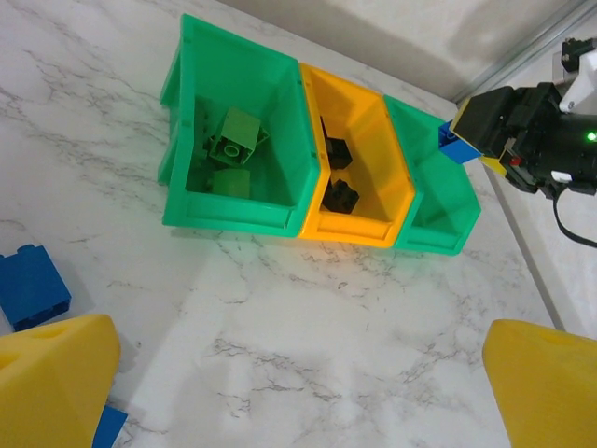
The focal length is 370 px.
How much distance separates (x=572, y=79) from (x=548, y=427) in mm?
341

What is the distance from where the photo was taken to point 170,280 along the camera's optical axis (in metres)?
0.287

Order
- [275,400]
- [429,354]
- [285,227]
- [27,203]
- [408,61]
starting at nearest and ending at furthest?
[27,203] → [275,400] → [285,227] → [429,354] → [408,61]

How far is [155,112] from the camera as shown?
1.148 ft

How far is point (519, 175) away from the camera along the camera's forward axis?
1.083ft

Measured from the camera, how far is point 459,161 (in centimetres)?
39.4

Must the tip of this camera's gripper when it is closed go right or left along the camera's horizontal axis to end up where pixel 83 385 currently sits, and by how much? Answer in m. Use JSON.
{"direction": "left", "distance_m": 0.048}

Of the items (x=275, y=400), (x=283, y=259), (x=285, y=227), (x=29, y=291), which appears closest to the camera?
(x=29, y=291)

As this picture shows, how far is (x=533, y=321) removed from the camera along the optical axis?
0.547m

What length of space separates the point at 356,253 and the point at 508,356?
0.322 metres

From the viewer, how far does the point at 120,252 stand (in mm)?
277

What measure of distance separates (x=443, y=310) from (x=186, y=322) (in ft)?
1.032

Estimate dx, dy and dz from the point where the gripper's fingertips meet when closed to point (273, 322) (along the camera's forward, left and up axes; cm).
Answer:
(22.3, 2.1, -5.7)

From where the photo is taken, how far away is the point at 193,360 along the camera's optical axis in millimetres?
270

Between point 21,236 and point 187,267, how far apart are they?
0.114 meters

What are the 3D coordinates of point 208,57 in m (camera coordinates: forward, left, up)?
(0.340, 0.083, 0.154)

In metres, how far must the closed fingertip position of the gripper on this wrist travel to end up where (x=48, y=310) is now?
0.194

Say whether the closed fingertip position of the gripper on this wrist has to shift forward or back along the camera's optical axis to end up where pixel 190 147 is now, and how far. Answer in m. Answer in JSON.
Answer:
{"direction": "forward", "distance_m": 0.166}

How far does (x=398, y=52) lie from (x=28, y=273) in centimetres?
64.9

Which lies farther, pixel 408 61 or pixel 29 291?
pixel 408 61

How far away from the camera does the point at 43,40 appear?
1.051 feet

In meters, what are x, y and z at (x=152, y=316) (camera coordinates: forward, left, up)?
(0.268, 0.107, -0.070)

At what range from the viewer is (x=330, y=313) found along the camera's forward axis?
0.355 meters

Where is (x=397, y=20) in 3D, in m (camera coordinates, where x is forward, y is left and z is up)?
(0.590, -0.164, 0.330)

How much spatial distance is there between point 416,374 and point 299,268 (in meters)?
0.167

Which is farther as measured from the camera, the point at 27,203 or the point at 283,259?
the point at 283,259
